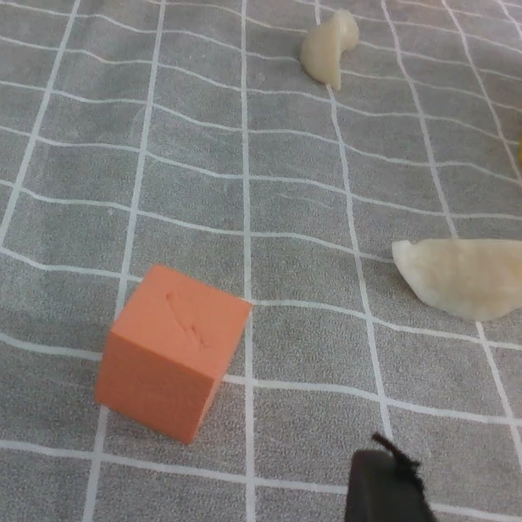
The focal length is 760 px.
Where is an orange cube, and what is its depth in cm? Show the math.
Pixel: (174, 351)
Endpoints: (136, 420), (200, 281)
Size in pixels = sqrt((200 - 136)^2 + (420 - 281)^2) = 153 px
Real size: about 4.8 cm
Distance from the camera = focal length * real size / size in pixels = 760 * 4.8 / 153 = 23.8 cm
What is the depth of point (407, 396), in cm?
27.3
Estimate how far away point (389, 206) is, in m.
0.351
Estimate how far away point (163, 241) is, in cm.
30.5
